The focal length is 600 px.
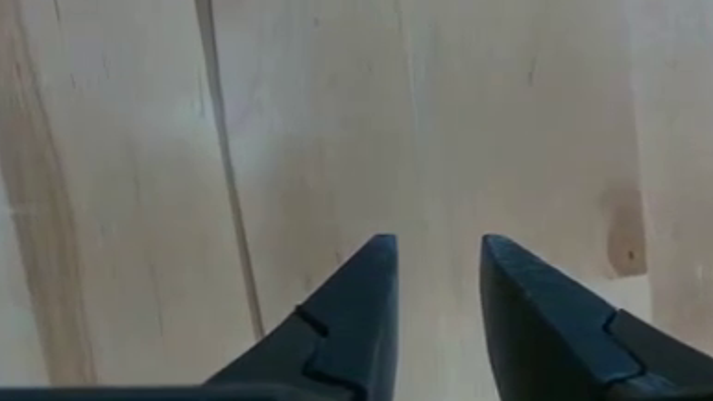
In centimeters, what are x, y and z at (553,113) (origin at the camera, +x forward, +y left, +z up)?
(12.3, -4.1, 1.8)

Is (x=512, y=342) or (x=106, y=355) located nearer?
(x=512, y=342)

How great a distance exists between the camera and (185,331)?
129 millimetres

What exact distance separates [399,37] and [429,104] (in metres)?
0.015

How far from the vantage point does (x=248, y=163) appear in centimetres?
12.3

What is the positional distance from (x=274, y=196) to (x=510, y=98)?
0.173ft

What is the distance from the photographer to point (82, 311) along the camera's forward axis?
5.03 inches

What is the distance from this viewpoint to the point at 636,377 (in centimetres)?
6.0

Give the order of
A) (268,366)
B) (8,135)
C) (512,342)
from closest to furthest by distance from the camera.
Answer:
(268,366) → (512,342) → (8,135)

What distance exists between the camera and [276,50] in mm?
120

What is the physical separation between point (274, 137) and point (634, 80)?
7.6 centimetres

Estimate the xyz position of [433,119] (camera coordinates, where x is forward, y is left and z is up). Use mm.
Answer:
(123, -16, 17)

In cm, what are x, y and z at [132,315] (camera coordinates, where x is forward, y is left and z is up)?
(12.8, 4.6, -2.3)

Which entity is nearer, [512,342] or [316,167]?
[512,342]

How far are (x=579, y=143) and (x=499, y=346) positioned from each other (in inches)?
2.04

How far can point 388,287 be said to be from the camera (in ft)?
0.279

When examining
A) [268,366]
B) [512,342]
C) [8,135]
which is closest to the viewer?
[268,366]

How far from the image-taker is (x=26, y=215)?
12.4 cm

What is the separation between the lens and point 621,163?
12.5cm

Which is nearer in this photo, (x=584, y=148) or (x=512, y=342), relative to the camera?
(x=512, y=342)

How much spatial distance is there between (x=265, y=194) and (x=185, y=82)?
0.089 ft

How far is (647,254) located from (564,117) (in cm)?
3.6

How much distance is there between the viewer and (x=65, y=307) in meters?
0.128
